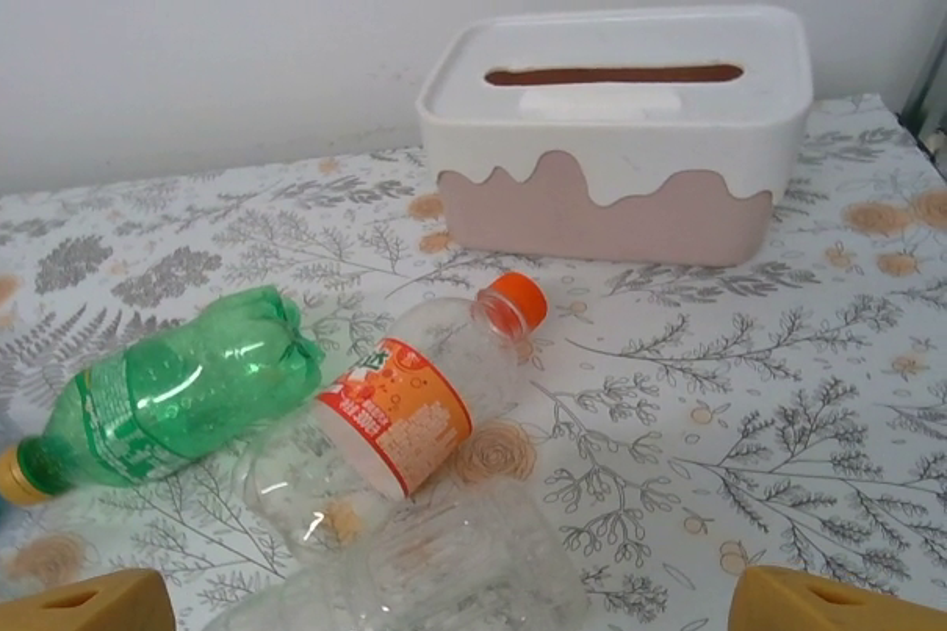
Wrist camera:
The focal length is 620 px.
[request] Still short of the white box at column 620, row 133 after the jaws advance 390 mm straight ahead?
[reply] No.
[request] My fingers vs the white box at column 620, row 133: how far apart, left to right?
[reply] 80 mm to the right.
